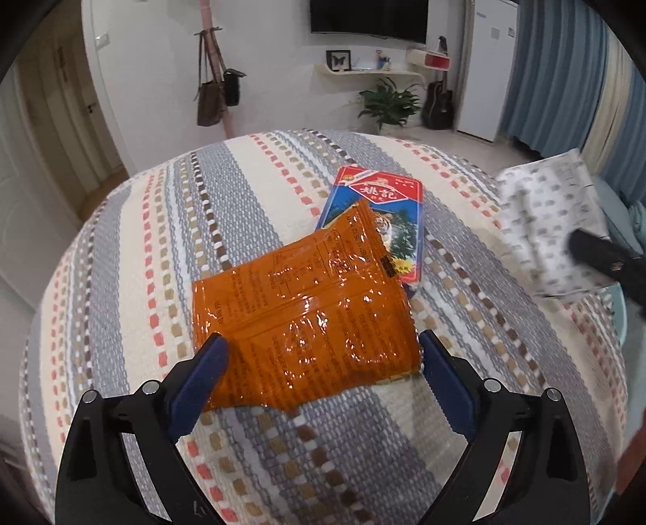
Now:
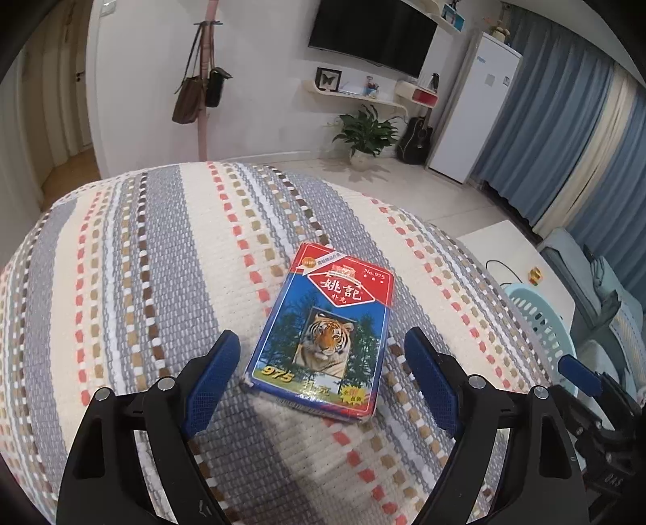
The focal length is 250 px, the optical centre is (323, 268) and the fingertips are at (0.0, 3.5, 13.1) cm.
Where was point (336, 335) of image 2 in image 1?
[378, 221]
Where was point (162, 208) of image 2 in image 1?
[216, 170]
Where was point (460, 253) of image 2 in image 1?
[484, 174]
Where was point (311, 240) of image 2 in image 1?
[348, 165]
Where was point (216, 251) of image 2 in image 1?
[269, 189]
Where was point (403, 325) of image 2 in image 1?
[439, 226]
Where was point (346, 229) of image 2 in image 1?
[377, 161]
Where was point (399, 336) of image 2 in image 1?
[436, 234]
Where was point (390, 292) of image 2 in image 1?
[420, 194]
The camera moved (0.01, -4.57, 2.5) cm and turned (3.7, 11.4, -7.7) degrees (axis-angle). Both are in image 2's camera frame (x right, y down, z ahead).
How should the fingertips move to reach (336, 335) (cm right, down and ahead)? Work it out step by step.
In image 1: (378, 221)
Lens distortion: small
Without the rotation = (378, 221) rotated by (-3.7, -11.4, 7.7) degrees = (332, 243)
Parallax in y = 243 - 335 = -92 px
Pixels from centre = 243 - 268 = -25 px
Depth = (focal length * move down - pixels from centre * move ahead) / parallax = (250 * (-4.57) - (-25) * 2.5) / (-92) = (-1142.5 - (-62.5)) / (-92) = -1080 / (-92) = 11.7 cm
Right of the camera = (x - centre x) * depth / focal length = (336 - 323) * 11.7 / 250 = 0.6 cm
Down from the camera = (y - centre y) * depth / focal length = (335 - 268) * 11.7 / 250 = 3.1 cm
From the fingertips = (right, down, depth) - fingertips = (0.6, 3.1, 11.7) - (0.0, 3.5, 13.1) = (0.6, -0.4, -1.4) cm
Between the fingers? yes
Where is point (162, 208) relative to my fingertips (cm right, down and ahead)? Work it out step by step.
In image 1: (216, 170)
Lens distortion: too large to triangulate
Depth by eye ~ 15.8 cm
Right of the camera ~ -12.3 cm
Down from the camera ~ -4.6 cm
From the fingertips = (right, down, depth) - fingertips = (-12.3, -4.6, 15.8) - (0.0, 3.5, 13.1) = (-12.3, -8.1, 2.7) cm
Between the fingers? no
